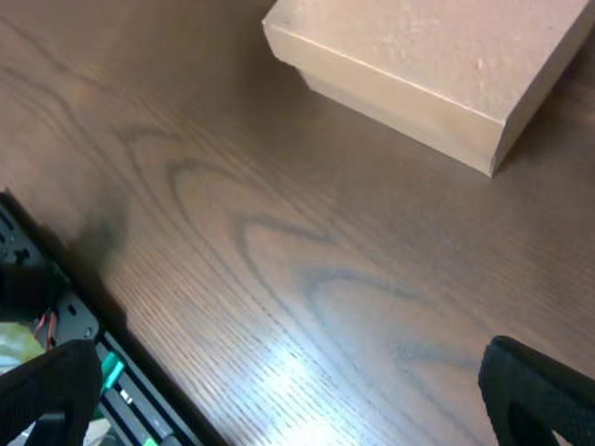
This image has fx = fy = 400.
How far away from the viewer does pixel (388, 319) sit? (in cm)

32.8 cm

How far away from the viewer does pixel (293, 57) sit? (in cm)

33.0 cm

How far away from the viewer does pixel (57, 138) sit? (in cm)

53.3 cm

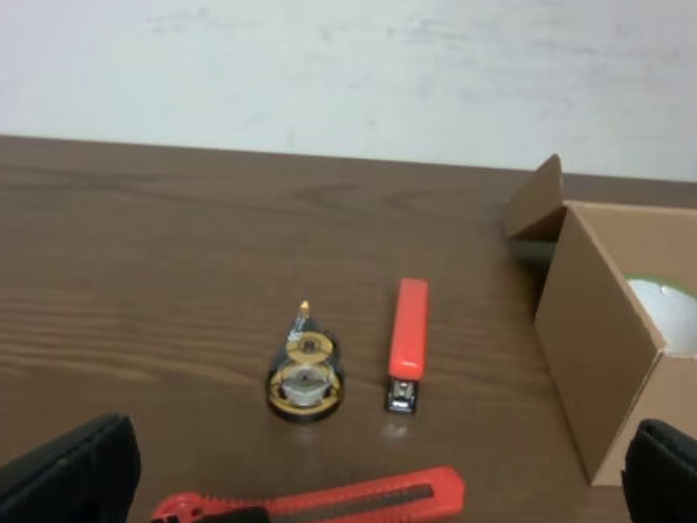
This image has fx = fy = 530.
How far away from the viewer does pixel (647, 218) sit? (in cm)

34.4 cm

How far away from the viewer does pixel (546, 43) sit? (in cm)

53.3 cm

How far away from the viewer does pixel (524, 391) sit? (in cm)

32.9 cm

